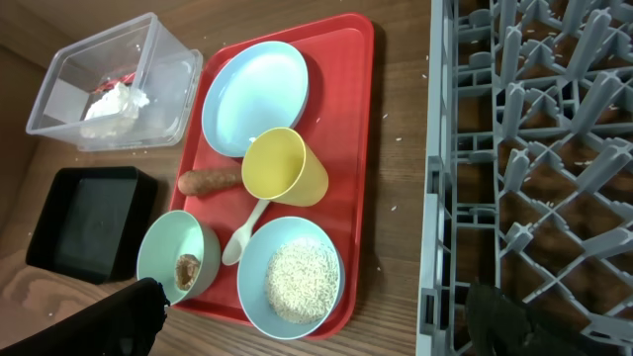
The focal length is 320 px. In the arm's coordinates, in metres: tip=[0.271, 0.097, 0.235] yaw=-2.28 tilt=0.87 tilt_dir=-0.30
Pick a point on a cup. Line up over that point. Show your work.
Cup: pixel (284, 174)
Going straight down, the gripper lands at: (423, 294)
Error right in the picture ≈ -0.138 m
Error up in the picture ≈ 0.131 m
Picture right, in the arm's axes = (cos(yaw), sin(yaw)) = (cos(-2.28), sin(-2.28)) = (-0.651, -0.759)
Picture up, in the arm's axes = (-sin(yaw), cos(yaw)) = (0.759, -0.651)
Move = error right × picture right + error up × picture up = -0.138 × (-0.651, -0.759) + 0.131 × (0.759, -0.651) = (0.189, 0.019) m
Target = tip + move = (0.271, 0.097) + (0.189, 0.019) = (0.460, 0.116) m
Distance to move = √(0.189² + 0.019²) = 0.190 m
Lined up already (within 0.02 m)? 0.190 ≥ 0.02, so no
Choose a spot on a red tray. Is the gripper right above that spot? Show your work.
Red tray: pixel (332, 41)
Going straight down, the gripper lands at: (423, 294)
Error right in the picture ≈ -0.087 m
Error up in the picture ≈ 0.334 m
Picture right, in the arm's axes = (cos(yaw), sin(yaw)) = (cos(-2.28), sin(-2.28)) = (-0.651, -0.759)
Picture up, in the arm's axes = (-sin(yaw), cos(yaw)) = (0.759, -0.651)
Move = error right × picture right + error up × picture up = -0.087 × (-0.651, -0.759) + 0.334 × (0.759, -0.651) = (0.310, -0.151) m
Target = tip + move = (0.271, 0.097) + (0.310, -0.151) = (0.581, -0.054) m
Distance to move = √(0.310² + (-0.151)²) = 0.345 m
Lined up (within 0.02 m)? 0.345 ≥ 0.02, so no
